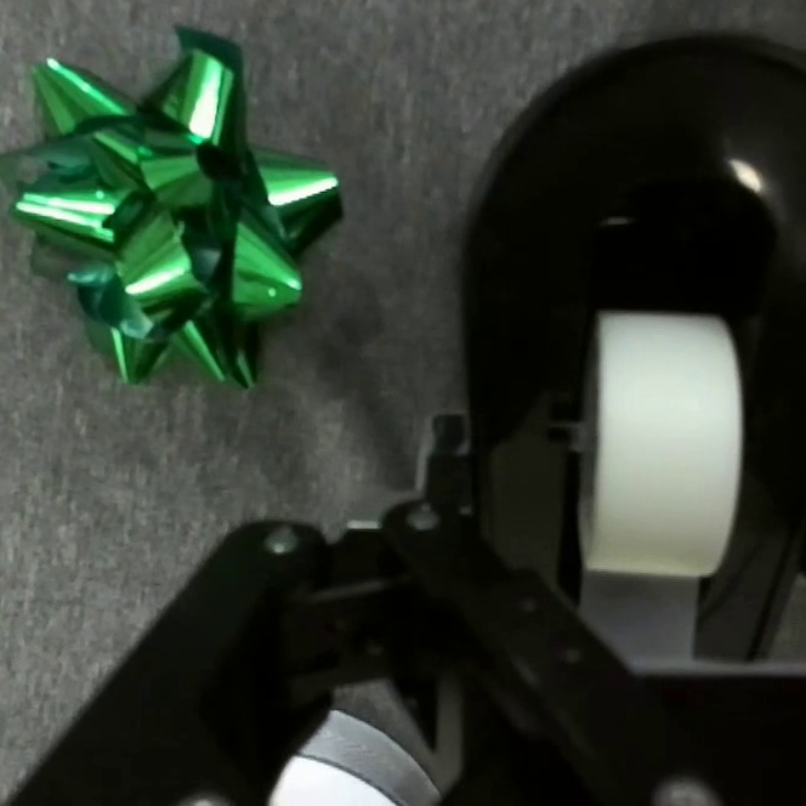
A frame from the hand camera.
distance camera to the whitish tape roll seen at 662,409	13 cm
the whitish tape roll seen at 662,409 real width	2 cm
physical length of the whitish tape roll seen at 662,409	4 cm
